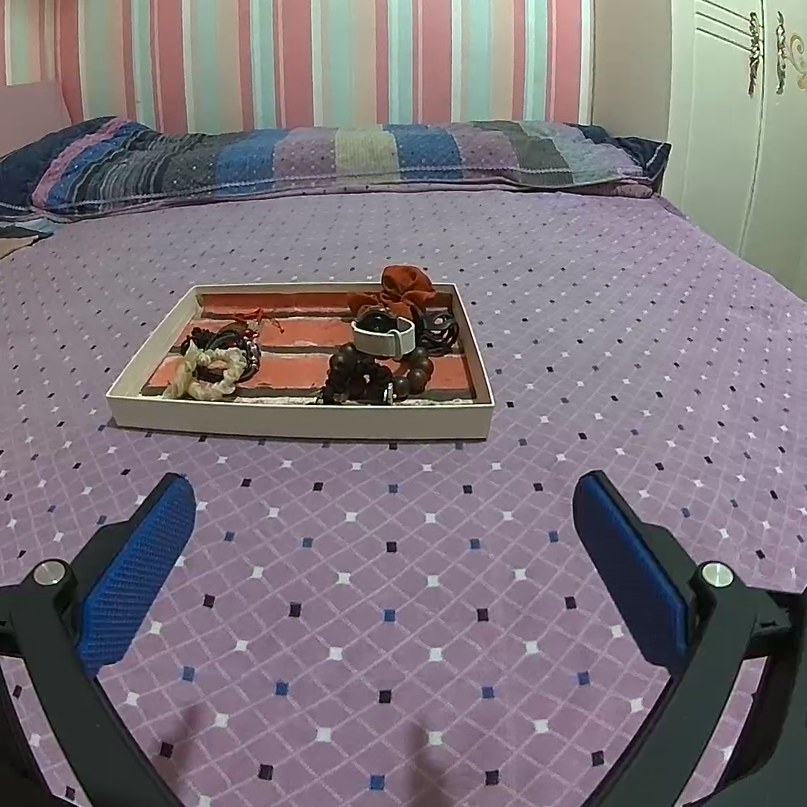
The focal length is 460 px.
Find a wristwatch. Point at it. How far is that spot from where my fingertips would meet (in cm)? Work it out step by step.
Where the fingertips would meet: pixel (382, 475), depth ≈ 12.9 cm
Wristwatch: pixel (381, 333), depth ≈ 43.1 cm
Ahead = object depth − fingertip depth = 43.1 − 12.9 = 30.2 cm
Right of the fingertips ≈ 0.2 cm
Down from the fingertips ≈ -5.1 cm
Straight-line distance = √(ahead² + right² + down²) = √(30.2² + 0.2² + (-5.1)²) = 30.6 cm
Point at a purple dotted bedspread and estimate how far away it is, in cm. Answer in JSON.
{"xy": [385, 642], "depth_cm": 21.6}
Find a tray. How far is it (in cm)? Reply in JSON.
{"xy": [460, 409], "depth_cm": 35.2}
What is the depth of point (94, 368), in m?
0.462
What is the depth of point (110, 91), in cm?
153.7
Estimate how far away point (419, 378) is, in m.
0.415
